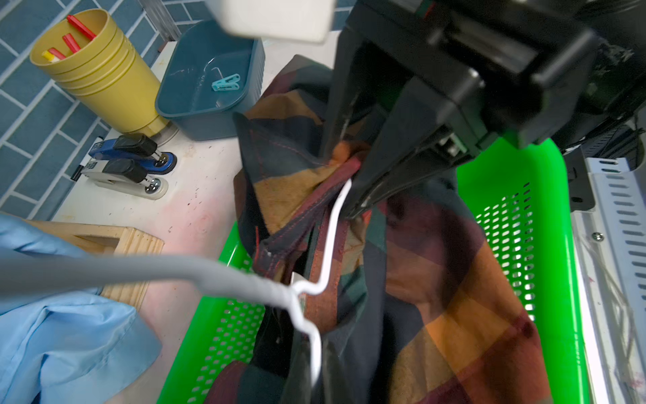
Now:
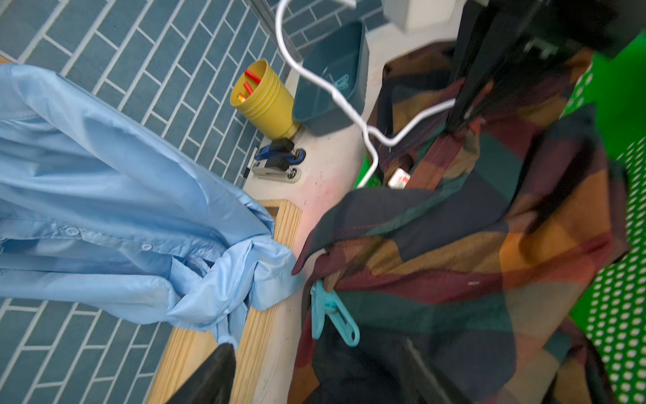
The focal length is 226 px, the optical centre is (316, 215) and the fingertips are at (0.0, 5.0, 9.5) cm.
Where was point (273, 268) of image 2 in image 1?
[85, 357]
